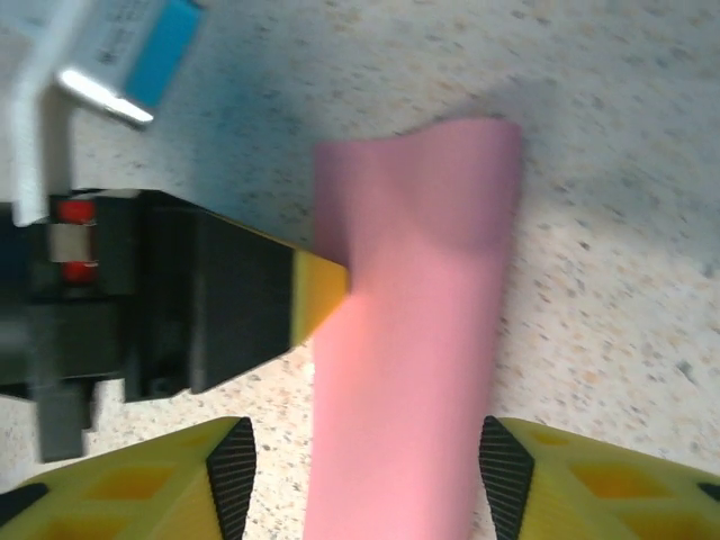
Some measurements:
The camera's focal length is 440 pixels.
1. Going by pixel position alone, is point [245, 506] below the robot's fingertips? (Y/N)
Y.
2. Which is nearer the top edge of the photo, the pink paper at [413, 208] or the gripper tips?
The pink paper at [413, 208].
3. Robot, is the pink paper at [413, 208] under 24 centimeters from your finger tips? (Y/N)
Y.
